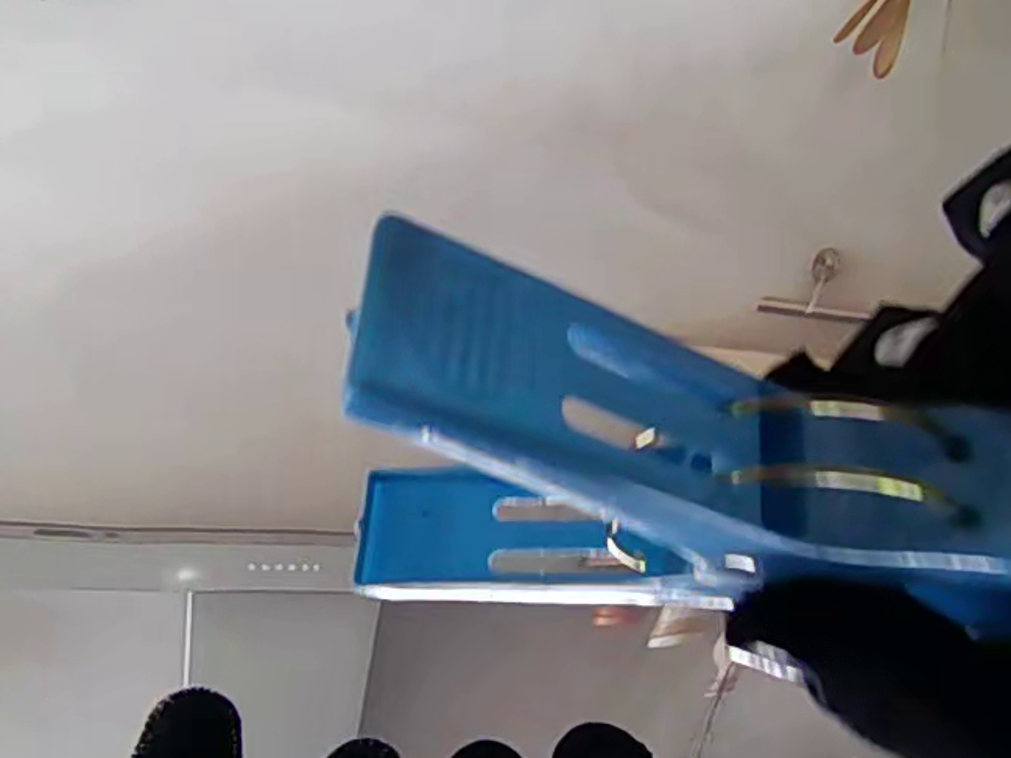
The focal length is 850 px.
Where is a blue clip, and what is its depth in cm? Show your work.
Location: (952, 500)
Edges: (712, 593), (777, 386)
Size in pixels = sqrt((777 - 712)**2 + (593 - 386)**2) = 217 px
Actual size ~ 3.7 cm
Distance from the camera = focal length * actual size / size in pixels = 850 * 3.7 / 217 = 14.5 cm
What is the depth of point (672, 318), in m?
0.748
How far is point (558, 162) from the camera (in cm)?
64.5
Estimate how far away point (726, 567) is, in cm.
14.4
